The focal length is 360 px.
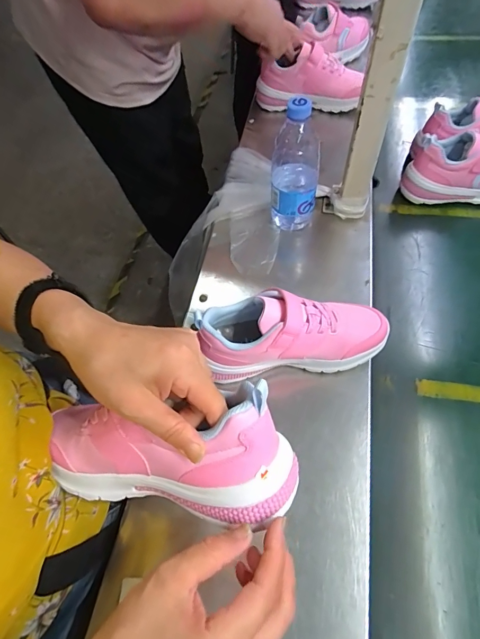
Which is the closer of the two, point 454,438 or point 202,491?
point 202,491

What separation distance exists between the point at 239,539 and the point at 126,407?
0.386 feet

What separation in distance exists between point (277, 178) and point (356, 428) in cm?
39.1

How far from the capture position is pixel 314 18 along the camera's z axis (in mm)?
856

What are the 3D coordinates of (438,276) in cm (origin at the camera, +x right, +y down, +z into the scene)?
(32.6, -7.1, 59.5)

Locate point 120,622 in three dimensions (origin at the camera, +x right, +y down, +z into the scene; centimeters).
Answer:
(-7.1, 18.0, 21.4)

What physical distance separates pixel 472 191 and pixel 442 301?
9.91 inches

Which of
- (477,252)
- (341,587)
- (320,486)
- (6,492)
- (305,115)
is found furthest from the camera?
(477,252)

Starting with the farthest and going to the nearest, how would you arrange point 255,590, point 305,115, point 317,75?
1. point 317,75
2. point 305,115
3. point 255,590

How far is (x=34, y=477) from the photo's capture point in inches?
11.82

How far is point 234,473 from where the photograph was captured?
0.850 ft

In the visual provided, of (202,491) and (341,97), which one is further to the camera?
(341,97)

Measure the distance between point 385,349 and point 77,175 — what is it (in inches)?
99.21

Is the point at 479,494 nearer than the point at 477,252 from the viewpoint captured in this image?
Yes

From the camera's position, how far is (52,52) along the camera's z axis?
73.5 centimetres

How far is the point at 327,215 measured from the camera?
2.151ft

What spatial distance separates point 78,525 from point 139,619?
17.3 cm

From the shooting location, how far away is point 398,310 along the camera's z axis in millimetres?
555

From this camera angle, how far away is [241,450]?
255 mm

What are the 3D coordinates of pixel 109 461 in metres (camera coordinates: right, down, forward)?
(-0.109, 0.120, 0.304)

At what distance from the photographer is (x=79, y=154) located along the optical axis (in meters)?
2.392

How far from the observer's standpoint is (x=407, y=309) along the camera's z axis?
1.817 ft

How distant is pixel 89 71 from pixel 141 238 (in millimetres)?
1004
